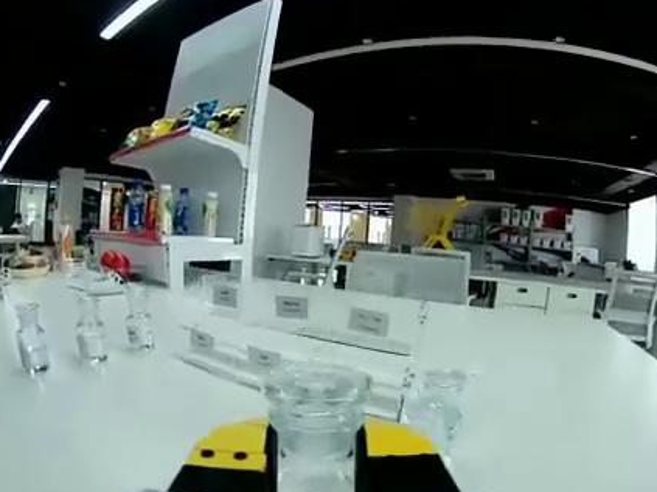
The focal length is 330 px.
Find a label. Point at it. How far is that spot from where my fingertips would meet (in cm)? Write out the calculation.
Where the fingertips would meet: at (348, 397), depth ≈ 12.8 cm
Label: at (364, 320), depth ≈ 38.9 cm
Ahead = object depth − fingertip depth = 38.9 − 12.8 = 26.1 cm
Right of the fingertips ≈ 4.1 cm
Down from the fingertips ≈ 1.4 cm
Straight-line distance = √(ahead² + right² + down²) = √(26.1² + 4.1² + 1.4²) = 26.5 cm
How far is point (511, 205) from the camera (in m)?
5.510
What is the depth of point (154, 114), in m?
3.807
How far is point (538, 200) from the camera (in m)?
5.266
